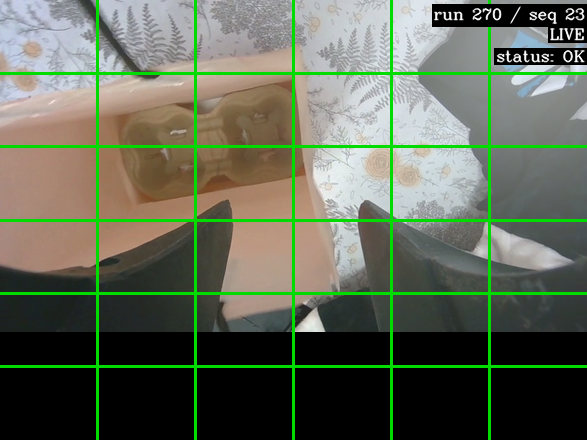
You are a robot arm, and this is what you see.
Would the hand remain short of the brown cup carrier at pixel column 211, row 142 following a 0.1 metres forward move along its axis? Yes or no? Yes
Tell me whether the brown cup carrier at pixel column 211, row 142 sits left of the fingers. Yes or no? Yes
